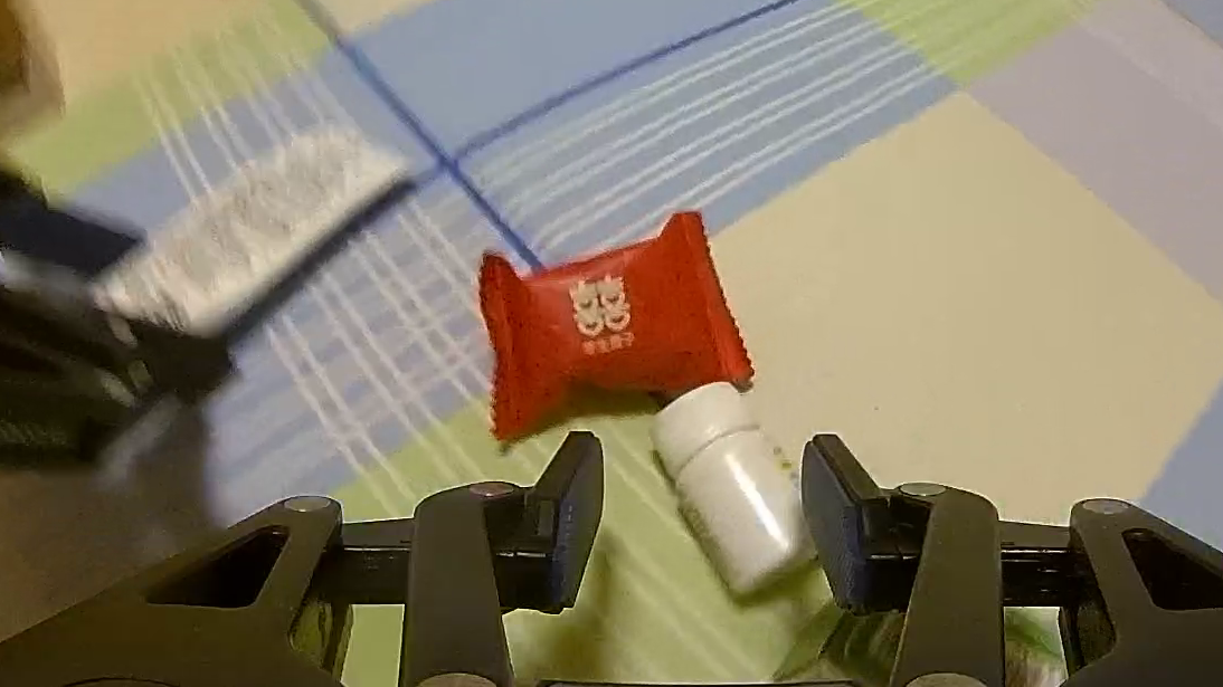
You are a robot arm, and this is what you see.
In the camera image, is it false that the tube isn't on the red sachet at (608, 331)'s left? Return JSON.
=> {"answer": "yes"}
When the white bottle at (731, 487) is spotted before the tube during a straight side-to-side glance across the photo, toward which side, right or left, is the glance moving? Return JSON.
=> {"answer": "left"}
Rejecting the object shown lower in the frame, which of the red sachet at (608, 331) or the tube would be chosen? Return JSON.
=> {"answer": "the tube"}
